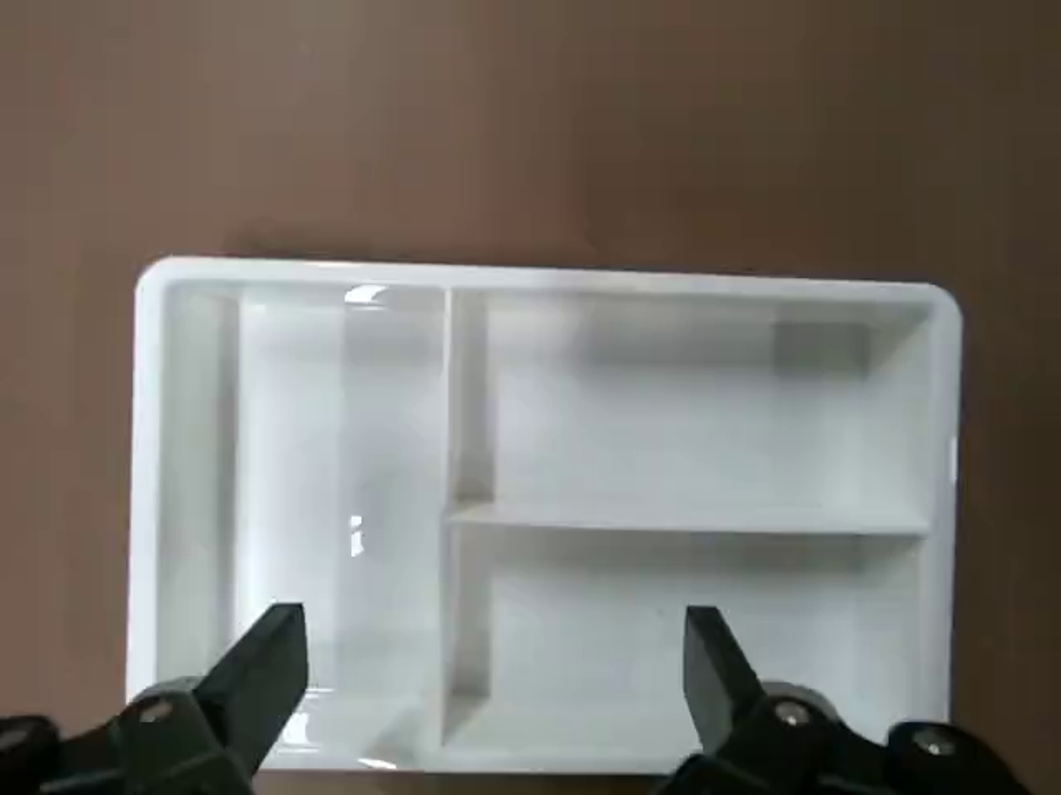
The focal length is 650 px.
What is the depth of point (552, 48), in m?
0.216
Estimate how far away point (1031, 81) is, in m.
0.220
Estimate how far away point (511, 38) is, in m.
0.216
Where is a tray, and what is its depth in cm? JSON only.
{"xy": [697, 530], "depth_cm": 21.0}
